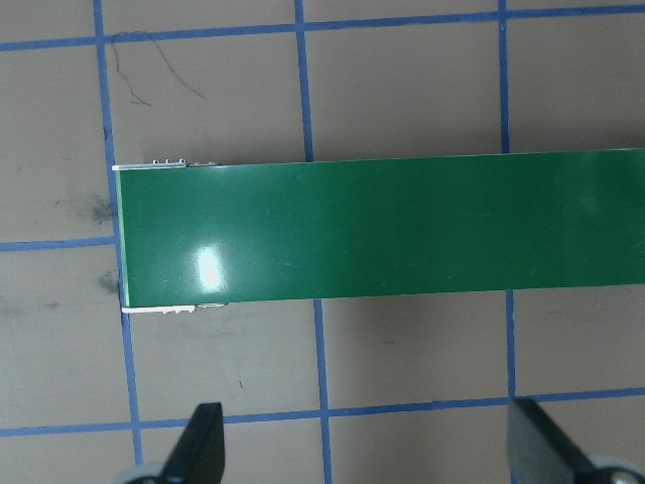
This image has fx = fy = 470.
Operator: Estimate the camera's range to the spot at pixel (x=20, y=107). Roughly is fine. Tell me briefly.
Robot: Measured from the camera, the spot at pixel (x=20, y=107) is 56 cm away.
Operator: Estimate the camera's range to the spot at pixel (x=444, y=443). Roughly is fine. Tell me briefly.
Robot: Measured from the camera, the spot at pixel (x=444, y=443) is 60 cm away.
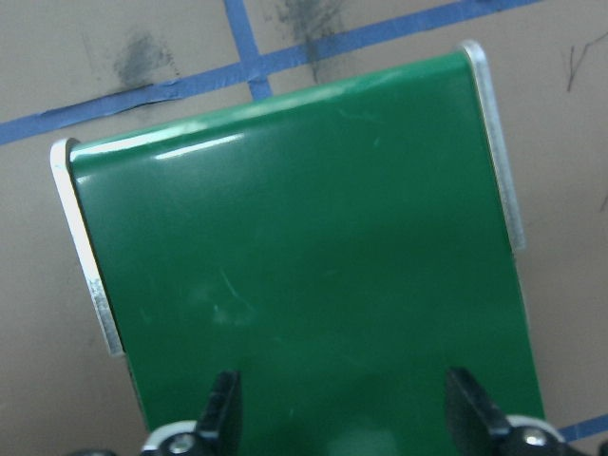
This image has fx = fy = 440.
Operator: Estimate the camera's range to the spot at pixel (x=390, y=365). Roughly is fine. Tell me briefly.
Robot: Measured from the camera, the spot at pixel (x=390, y=365) is 16 cm away.
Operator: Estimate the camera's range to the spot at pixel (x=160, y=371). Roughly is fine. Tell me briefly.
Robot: Measured from the camera, the spot at pixel (x=160, y=371) is 16 cm away.
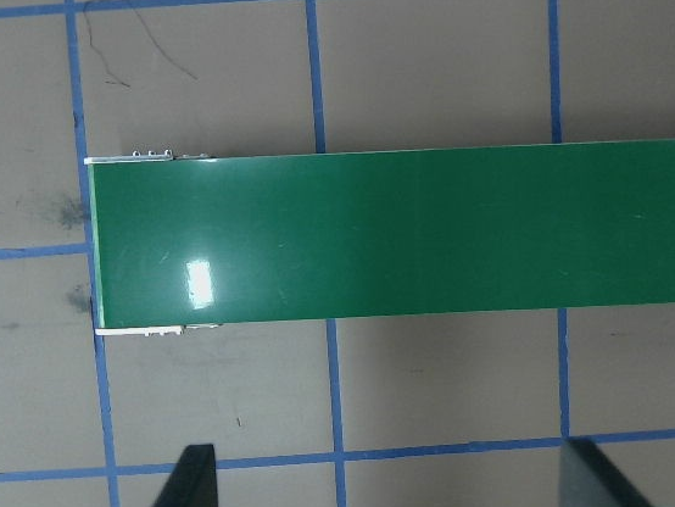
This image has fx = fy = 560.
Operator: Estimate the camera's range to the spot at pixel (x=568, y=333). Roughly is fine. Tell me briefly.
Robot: Measured from the camera, the spot at pixel (x=568, y=333) is 59 cm away.
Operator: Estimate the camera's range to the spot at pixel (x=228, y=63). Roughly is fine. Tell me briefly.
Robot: Measured from the camera, the spot at pixel (x=228, y=63) is 57 cm away.
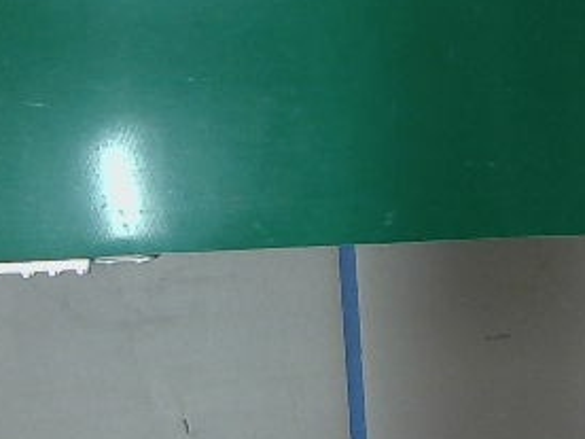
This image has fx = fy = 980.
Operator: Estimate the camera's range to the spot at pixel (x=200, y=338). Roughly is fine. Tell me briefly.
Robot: Measured from the camera, the spot at pixel (x=200, y=338) is 60 cm away.
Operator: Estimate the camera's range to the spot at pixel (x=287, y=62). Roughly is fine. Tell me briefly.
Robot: Measured from the camera, the spot at pixel (x=287, y=62) is 50 cm away.
